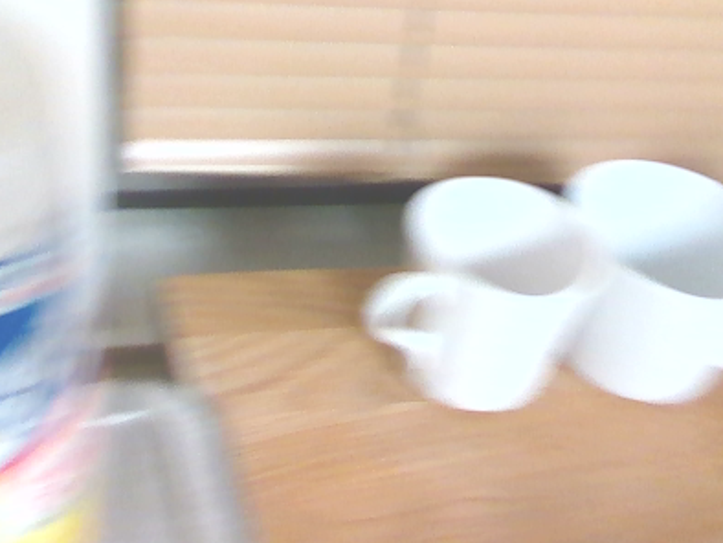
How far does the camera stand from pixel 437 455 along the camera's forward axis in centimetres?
48.1

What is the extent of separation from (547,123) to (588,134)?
3.0cm

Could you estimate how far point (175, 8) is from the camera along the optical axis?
0.525m

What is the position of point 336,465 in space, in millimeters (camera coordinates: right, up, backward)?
(-10, -81, -465)

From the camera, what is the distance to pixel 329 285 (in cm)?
54.2

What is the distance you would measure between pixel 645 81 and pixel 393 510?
0.309 meters

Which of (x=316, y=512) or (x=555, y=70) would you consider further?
(x=555, y=70)

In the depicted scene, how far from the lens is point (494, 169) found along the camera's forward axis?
651mm

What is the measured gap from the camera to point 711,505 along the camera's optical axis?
19.54 inches

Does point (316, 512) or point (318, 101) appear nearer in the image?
point (316, 512)

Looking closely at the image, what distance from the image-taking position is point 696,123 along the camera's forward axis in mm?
666

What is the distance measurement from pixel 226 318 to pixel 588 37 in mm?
254

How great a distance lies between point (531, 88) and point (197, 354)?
24.9 centimetres

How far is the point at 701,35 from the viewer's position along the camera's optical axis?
24.53 inches

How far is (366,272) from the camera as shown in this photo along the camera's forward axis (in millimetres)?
555

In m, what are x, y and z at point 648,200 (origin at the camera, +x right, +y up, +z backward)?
(0.142, 0.035, -0.554)

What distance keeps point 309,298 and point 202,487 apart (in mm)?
124

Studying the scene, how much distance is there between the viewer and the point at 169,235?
25.59 inches

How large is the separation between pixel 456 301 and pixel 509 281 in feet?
0.225

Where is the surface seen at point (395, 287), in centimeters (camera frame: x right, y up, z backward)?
(1.4, -0.6, -44.6)
